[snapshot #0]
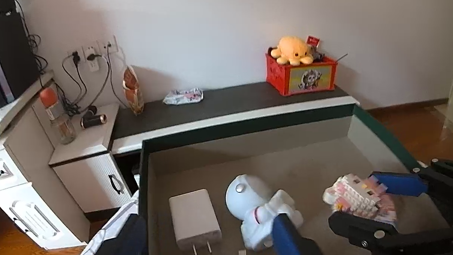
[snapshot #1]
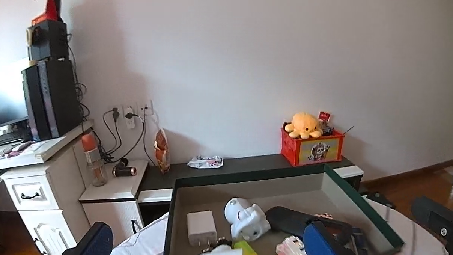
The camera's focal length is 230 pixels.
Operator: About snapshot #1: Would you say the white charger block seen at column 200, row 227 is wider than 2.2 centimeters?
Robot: Yes
